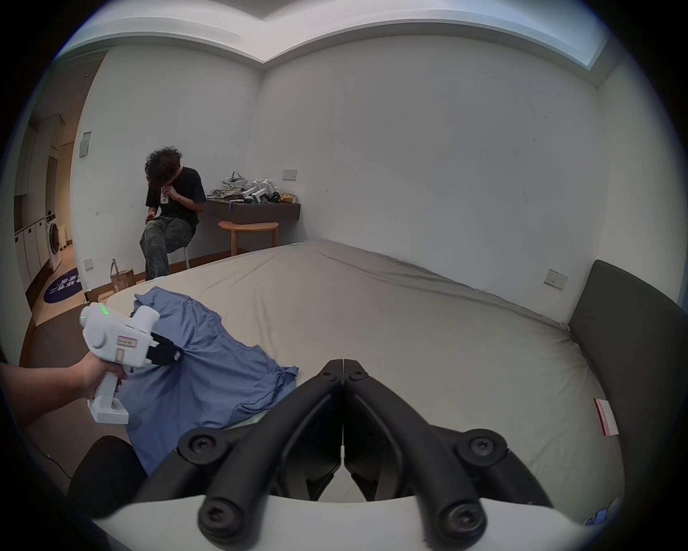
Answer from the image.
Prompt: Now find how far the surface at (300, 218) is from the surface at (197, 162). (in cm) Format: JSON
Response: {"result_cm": 124}

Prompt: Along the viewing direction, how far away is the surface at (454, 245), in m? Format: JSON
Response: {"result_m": 1.14}

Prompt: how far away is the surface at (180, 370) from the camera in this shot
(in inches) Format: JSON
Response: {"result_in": 13}

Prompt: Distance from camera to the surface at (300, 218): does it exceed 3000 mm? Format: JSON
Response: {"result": false}

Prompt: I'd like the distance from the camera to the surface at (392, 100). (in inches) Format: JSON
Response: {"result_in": 41}

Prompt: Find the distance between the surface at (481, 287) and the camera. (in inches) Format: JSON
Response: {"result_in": 44}

